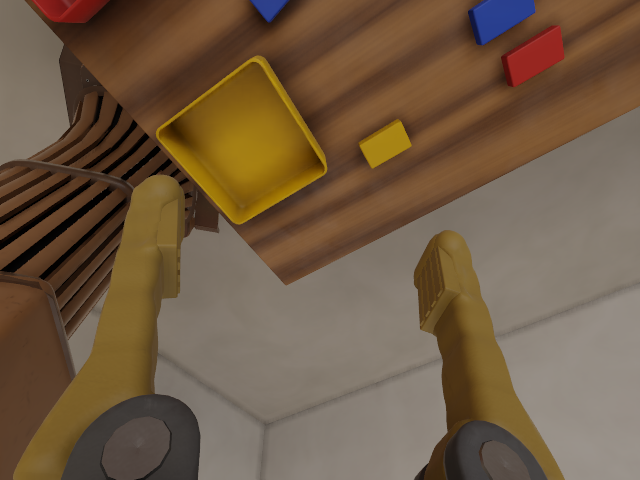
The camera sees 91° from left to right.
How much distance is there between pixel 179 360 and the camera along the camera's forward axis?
5.983 feet

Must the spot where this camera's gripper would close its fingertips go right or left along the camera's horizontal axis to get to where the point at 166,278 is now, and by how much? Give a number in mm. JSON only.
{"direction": "left", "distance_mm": 43}

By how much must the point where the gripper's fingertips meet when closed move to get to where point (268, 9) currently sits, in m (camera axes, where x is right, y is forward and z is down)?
(-0.046, 0.173, -0.222)

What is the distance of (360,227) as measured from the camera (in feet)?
1.54

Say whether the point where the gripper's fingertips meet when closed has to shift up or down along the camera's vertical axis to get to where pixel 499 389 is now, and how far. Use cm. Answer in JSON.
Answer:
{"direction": "down", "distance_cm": 4.0}

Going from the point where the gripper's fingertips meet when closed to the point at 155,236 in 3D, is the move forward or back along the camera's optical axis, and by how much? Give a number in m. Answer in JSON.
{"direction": "back", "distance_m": 0.043}

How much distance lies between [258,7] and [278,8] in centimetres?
1.9

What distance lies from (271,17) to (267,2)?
12 mm

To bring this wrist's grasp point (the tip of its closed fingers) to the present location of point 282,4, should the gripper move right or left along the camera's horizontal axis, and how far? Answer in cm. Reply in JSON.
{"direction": "left", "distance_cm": 3.2}

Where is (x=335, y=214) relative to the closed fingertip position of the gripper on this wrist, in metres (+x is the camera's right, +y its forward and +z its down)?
(0.026, 0.319, -0.033)

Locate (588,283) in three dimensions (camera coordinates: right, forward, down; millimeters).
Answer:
(1389, 1636, 225)

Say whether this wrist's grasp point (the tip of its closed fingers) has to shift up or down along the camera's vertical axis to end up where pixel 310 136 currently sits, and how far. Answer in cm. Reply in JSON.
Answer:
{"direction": "up", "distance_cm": 11.5}

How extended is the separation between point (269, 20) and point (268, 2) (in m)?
0.01

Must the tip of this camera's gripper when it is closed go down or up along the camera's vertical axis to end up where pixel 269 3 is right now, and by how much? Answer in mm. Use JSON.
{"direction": "up", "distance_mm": 225}

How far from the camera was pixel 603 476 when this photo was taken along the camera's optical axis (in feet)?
4.06

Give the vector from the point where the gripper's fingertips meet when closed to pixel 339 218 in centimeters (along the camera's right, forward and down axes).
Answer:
(3.2, 32.3, -2.8)

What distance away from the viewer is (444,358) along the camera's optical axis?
0.331 ft

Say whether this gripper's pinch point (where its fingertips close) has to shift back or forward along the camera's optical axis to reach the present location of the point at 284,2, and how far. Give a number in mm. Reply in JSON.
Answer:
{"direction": "forward", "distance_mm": 171}

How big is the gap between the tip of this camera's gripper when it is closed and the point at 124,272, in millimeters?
73

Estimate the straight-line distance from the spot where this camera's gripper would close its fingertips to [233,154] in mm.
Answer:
299
